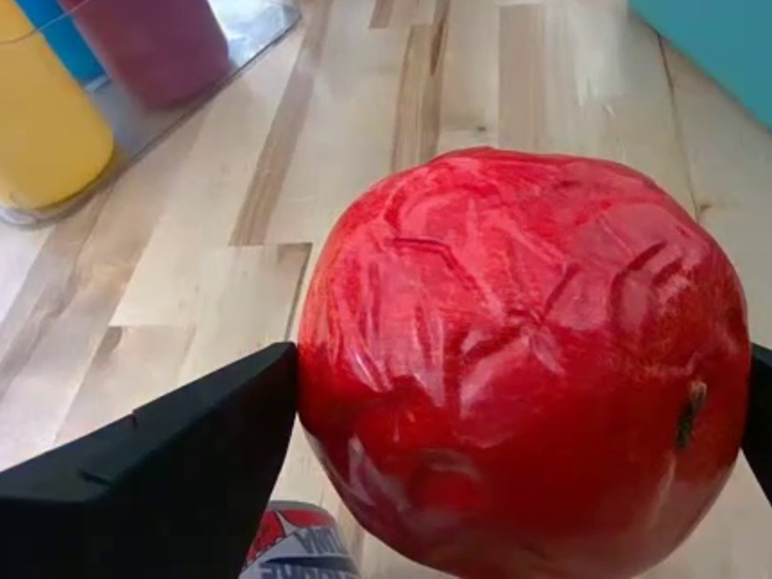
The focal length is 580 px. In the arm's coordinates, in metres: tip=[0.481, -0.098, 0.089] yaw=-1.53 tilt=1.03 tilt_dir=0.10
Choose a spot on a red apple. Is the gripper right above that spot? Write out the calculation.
Red apple: at (525, 346)
Where the gripper would land: (515, 363)
Error right in the image ≈ 0.002 m
Error up in the image ≈ -0.015 m, ignoring height (the point only appears above the landing spot because of the viewpoint)
Image right, in the arm's axes = (cos(yaw), sin(yaw)) = (cos(-1.53), sin(-1.53)) = (0.041, -0.999)
Image up, in the arm's axes = (-sin(yaw), cos(yaw)) = (0.999, 0.041)
Move = error right × image right + error up × image up = 0.002 × (0.041, -0.999) + (-0.015) × (0.999, 0.041) = (-0.015, -0.003) m
Target = tip + move = (0.481, -0.098) + (-0.015, -0.003) = (0.466, -0.101) m
Length of the move = √((-0.015)² + (-0.003)²) = 0.015 m
Lined up (within 0.02 m)? 0.015 < 0.02, so yes
